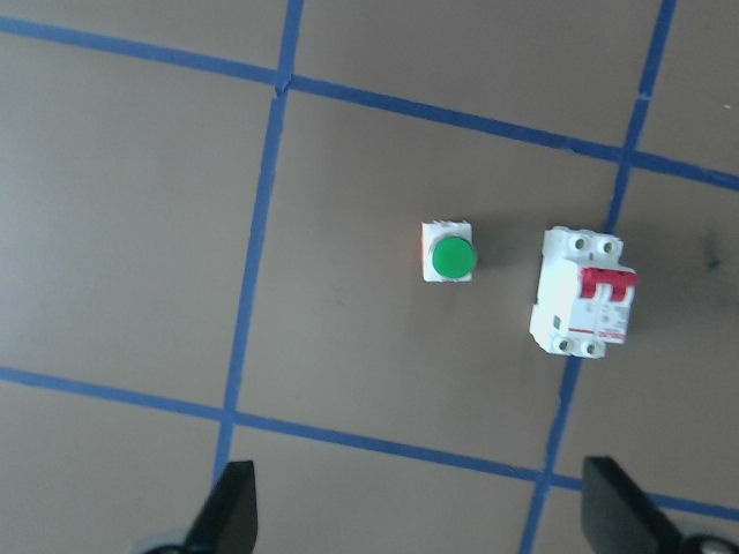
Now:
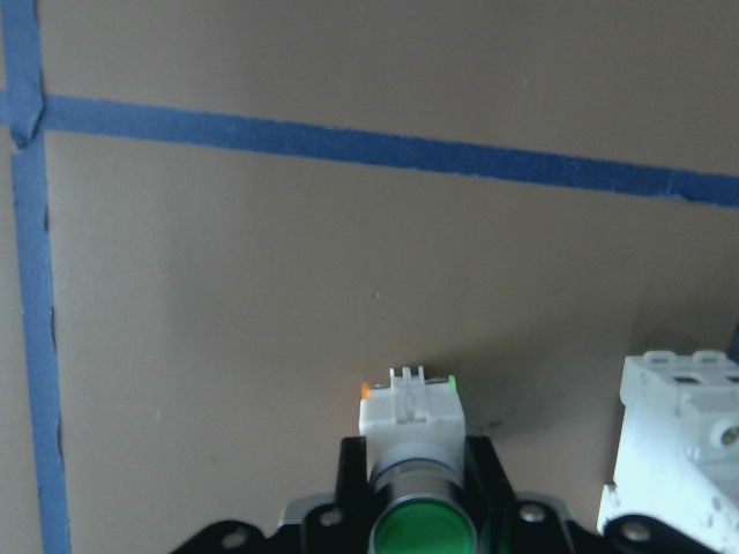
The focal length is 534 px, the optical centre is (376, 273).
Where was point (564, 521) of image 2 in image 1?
on the gripper
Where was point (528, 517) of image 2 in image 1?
on the gripper
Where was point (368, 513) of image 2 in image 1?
on the gripper
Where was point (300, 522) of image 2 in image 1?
on the gripper
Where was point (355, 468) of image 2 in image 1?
on the gripper
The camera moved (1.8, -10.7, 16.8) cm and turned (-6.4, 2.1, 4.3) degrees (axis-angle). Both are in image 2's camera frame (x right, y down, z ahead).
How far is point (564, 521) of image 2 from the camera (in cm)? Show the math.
In image 1: it moves with the camera, so can't triangulate
Depth ≈ 11.1 cm
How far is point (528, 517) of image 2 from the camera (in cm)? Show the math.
In image 1: it moves with the camera, so can't triangulate
Depth ≈ 11.1 cm
